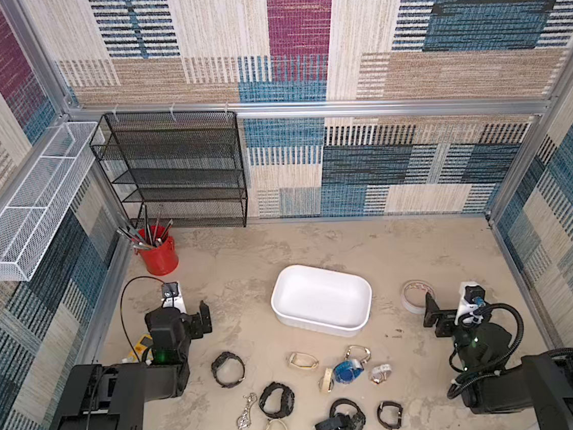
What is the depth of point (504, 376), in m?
0.65
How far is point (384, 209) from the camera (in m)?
1.25
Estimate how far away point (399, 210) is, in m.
1.26
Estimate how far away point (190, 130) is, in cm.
102.0
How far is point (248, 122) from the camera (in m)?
1.01
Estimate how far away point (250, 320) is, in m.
1.01
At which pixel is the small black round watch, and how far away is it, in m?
(390, 413), 0.858 m
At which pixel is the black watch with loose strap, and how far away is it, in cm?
(348, 420), 80.8 cm
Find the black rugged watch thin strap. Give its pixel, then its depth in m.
(228, 369), 0.923 m
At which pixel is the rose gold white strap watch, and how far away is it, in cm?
(377, 375), 90.0 cm
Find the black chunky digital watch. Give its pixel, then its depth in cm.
(275, 401), 87.2 cm
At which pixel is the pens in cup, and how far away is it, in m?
(146, 238), 1.068 m
